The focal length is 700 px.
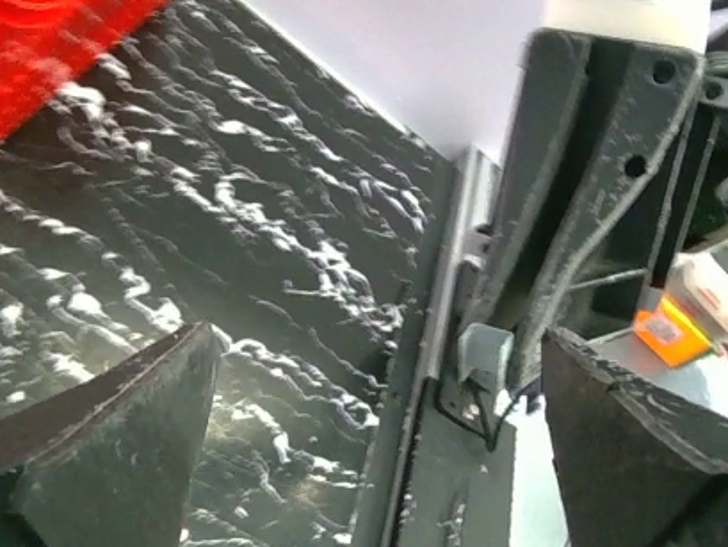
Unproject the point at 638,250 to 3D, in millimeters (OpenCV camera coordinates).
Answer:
(98, -8, 244)

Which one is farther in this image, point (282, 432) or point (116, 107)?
point (116, 107)

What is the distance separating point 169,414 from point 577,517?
0.240ft

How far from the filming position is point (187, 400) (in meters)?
0.133

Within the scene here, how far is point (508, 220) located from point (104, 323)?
1.161 feet

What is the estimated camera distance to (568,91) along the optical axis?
23.3 cm

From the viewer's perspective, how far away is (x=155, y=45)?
2.135 ft

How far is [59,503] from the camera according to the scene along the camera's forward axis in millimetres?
81

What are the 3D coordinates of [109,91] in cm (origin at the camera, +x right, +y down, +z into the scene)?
(-21.7, -15.5, 59.0)

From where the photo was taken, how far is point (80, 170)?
536 mm

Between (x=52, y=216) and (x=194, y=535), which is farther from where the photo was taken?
(x=52, y=216)

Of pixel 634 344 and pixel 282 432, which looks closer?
pixel 282 432

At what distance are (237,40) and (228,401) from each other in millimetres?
401

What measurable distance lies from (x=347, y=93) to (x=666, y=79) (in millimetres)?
611

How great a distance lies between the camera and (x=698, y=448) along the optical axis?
82 millimetres

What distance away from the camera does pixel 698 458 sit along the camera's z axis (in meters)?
0.079

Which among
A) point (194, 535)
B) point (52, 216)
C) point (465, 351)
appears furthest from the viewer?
point (52, 216)

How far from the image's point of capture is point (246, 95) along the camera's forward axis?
697 mm

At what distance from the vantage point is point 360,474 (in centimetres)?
56.6

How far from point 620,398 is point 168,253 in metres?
0.490

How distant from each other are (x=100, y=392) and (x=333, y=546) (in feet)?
1.497

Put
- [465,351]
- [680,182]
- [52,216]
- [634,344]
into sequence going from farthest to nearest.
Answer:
[634,344]
[52,216]
[680,182]
[465,351]

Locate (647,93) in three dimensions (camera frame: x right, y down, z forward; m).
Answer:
(0.092, -0.059, 0.222)
